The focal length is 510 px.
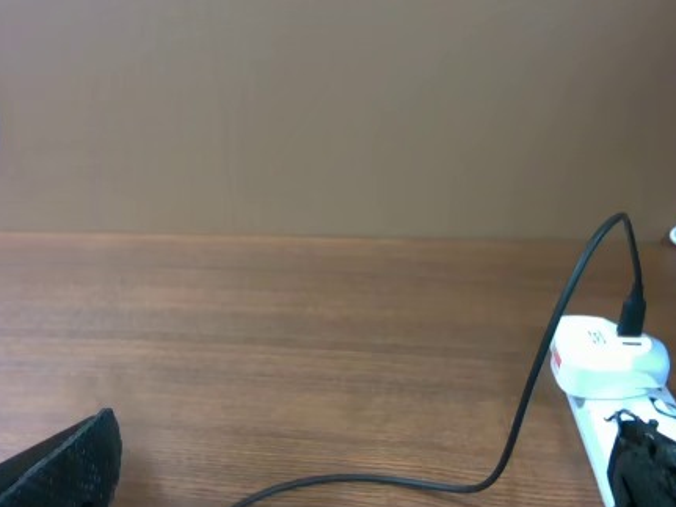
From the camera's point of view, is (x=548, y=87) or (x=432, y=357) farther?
(x=548, y=87)

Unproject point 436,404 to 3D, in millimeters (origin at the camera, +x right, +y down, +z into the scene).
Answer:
(72, 109, 365)

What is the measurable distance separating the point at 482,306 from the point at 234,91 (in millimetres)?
364

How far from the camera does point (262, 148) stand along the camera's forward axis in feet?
2.011

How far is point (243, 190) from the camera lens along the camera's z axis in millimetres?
641

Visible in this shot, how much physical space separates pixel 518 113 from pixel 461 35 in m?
0.106

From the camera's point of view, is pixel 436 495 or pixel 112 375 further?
pixel 112 375

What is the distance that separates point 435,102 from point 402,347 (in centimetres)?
28.8

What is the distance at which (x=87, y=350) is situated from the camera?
447 mm

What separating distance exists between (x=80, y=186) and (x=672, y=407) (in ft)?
2.209

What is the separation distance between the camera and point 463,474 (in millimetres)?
308

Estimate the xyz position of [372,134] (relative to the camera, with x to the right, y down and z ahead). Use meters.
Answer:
(0.041, -0.138, 0.589)

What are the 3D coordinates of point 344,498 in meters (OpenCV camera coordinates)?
(0.004, 0.144, 0.298)

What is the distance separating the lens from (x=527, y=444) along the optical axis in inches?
12.81

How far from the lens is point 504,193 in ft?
1.968

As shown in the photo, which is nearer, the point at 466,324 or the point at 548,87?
the point at 466,324

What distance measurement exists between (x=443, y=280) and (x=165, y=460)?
0.318 m

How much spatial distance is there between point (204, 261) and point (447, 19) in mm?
377

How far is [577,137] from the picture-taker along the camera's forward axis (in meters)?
0.561

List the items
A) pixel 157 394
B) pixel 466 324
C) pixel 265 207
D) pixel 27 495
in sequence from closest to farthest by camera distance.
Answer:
pixel 27 495 < pixel 157 394 < pixel 466 324 < pixel 265 207

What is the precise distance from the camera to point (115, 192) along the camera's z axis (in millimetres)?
663

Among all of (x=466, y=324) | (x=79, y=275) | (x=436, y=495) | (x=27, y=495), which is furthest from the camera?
(x=79, y=275)

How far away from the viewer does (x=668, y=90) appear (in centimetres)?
52.7
